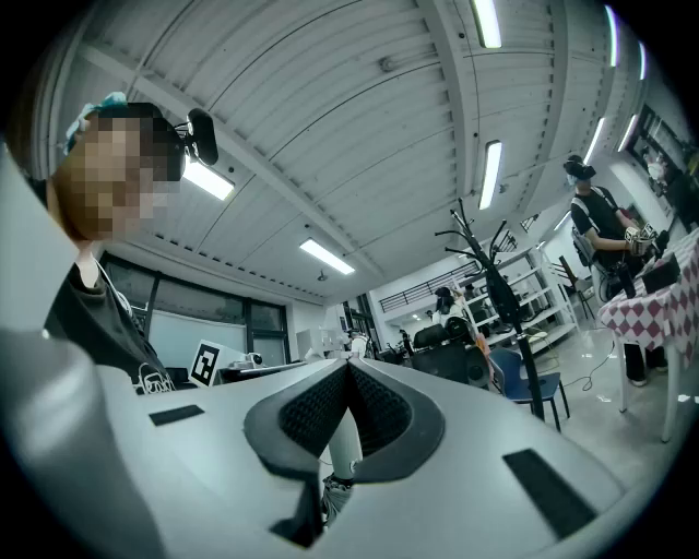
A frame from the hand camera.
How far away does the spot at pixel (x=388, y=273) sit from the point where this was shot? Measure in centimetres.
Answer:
About 410.6 cm from the camera.
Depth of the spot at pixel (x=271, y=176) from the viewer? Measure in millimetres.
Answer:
Around 1299 mm.
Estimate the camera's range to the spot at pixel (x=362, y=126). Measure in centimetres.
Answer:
I'd say 119.6 cm.
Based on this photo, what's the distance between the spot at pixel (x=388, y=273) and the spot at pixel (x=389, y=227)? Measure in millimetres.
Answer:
It's about 1689 mm.
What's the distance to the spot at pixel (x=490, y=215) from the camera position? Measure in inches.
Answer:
The spot at pixel (x=490, y=215) sits about 105.7 in away.
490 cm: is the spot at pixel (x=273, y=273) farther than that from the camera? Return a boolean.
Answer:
False
